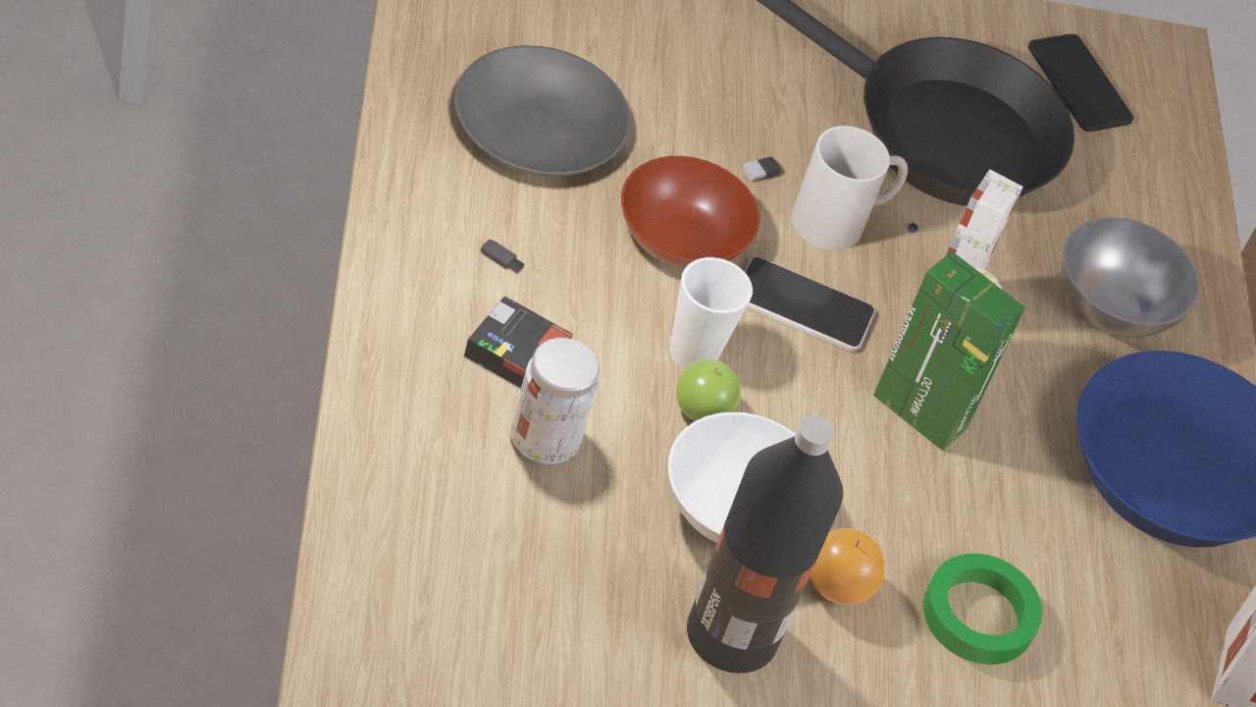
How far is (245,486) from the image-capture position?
3.562 meters

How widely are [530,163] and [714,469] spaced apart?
42.3 centimetres

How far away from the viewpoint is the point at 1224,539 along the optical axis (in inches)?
102.22

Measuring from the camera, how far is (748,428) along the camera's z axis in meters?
2.570

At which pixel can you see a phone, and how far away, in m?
(1080,82), 3.037 m

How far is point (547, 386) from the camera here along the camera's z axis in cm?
246.1

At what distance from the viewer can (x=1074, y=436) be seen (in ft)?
8.871

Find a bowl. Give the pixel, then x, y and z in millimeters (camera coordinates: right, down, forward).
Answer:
(542, 110), at (-92, -260, 2842)

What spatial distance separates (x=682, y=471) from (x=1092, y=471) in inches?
16.49

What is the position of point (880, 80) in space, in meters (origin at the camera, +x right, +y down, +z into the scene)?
(0.280, -0.303, 2.944)

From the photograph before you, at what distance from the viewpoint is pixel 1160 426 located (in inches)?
107.49

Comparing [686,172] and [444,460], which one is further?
[686,172]

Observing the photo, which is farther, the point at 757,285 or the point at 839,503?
the point at 757,285

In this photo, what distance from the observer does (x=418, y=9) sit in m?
2.909

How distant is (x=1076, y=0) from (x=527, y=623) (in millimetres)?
2441

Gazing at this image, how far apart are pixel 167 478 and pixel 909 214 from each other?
46.79 inches

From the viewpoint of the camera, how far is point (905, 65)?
2972 mm

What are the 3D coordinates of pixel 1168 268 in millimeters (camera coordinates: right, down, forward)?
(577, -91, 2836)

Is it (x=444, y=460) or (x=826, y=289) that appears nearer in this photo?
(x=444, y=460)
